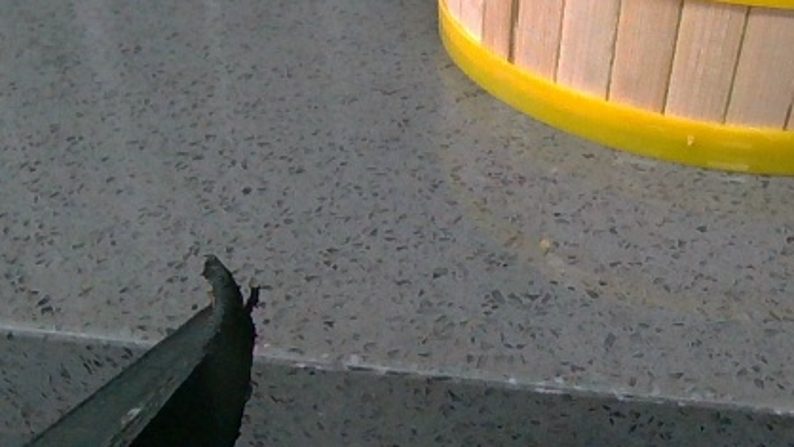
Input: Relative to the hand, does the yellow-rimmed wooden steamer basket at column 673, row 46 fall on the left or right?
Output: Right, I think.
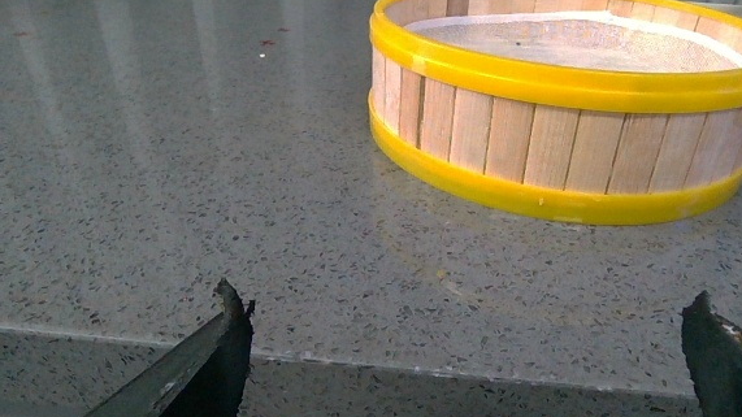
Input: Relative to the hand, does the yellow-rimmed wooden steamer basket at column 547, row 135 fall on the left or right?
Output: Right, I think.
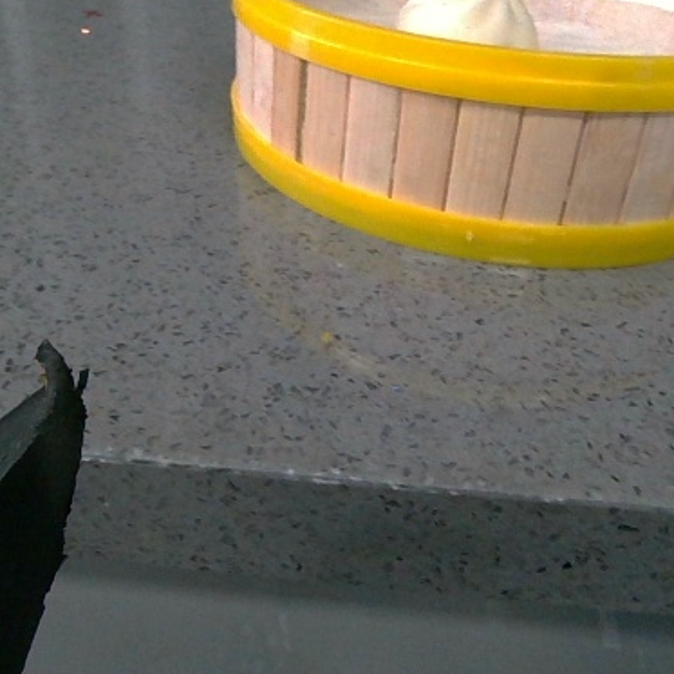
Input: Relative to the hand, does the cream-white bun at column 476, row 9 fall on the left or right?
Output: Right, I think.
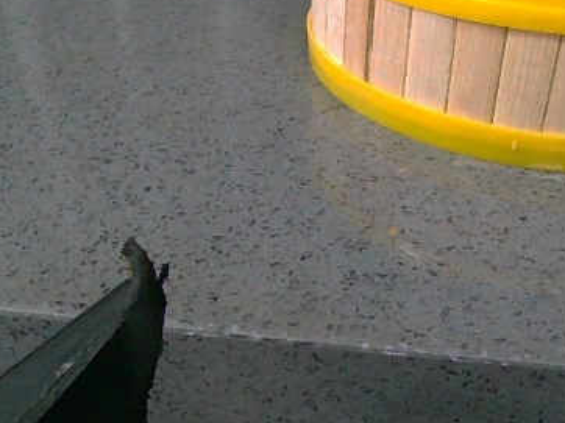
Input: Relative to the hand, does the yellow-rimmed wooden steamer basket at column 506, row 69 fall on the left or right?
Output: Right, I think.
